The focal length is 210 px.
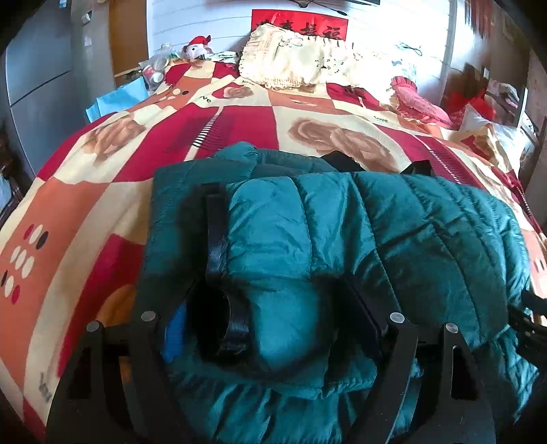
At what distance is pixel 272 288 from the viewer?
0.089m

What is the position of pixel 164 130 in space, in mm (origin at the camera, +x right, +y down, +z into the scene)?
(-208, -183, 347)

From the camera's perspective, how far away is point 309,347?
8.1cm

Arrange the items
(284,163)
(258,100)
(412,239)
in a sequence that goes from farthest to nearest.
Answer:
(258,100) > (284,163) > (412,239)

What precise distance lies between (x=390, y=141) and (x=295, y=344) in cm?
43.3

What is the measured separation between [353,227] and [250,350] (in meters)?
0.085

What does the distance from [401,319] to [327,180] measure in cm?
9.2

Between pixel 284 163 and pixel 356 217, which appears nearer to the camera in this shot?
pixel 356 217

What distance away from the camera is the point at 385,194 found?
0.409 ft

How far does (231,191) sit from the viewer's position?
0.373 feet

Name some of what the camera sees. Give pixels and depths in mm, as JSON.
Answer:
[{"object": "puffy teal quilted jacket", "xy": [342, 259], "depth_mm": 108}, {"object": "pink ruffled cushion", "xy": [418, 102], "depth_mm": 646}, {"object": "cream frilled pillow", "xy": [300, 64], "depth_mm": 701}]

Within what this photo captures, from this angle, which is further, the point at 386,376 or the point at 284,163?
the point at 284,163

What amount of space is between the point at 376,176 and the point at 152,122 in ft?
1.547

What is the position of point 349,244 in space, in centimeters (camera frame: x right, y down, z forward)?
(4.4, 1.2, 11.1)

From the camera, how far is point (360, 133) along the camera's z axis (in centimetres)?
38.0

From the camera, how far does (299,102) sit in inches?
21.66

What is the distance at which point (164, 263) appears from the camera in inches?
4.45

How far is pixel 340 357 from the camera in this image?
8.2 centimetres
